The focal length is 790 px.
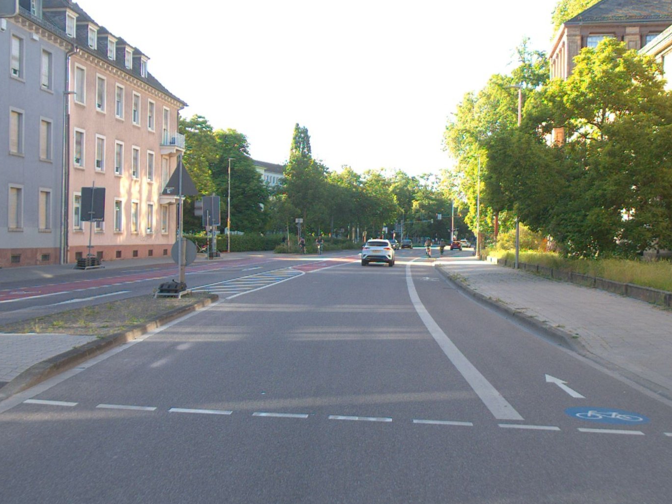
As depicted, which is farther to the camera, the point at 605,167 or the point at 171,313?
the point at 605,167

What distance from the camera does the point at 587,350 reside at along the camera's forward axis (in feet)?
39.0

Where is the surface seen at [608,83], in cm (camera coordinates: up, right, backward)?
(574, 976, -2836)

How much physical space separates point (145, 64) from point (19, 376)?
1991 inches

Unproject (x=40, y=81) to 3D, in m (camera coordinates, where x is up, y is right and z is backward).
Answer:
(8.07, -14.72, -39.37)

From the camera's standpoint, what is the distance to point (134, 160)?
5198 cm

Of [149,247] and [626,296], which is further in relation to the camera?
[149,247]

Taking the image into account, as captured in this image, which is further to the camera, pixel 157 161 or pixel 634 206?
pixel 157 161

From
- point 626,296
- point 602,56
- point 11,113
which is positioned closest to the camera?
point 626,296

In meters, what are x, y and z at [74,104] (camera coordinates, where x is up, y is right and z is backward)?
(7.71, -14.34, -43.34)

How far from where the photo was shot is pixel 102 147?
47215 mm

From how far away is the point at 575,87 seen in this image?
29029 millimetres

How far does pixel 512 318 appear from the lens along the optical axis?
56.2 feet

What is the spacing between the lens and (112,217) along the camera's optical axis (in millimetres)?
48707

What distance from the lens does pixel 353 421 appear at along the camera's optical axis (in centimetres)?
671

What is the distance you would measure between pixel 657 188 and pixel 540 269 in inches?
349

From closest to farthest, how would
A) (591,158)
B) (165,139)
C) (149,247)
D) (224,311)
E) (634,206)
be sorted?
(224,311) < (634,206) < (591,158) < (149,247) < (165,139)

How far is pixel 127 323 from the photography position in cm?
1206

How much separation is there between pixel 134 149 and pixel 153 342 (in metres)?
43.1

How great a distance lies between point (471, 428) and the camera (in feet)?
21.5

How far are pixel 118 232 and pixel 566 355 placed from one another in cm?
4177

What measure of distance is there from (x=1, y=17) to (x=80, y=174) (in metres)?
36.4

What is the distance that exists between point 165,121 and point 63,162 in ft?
56.4
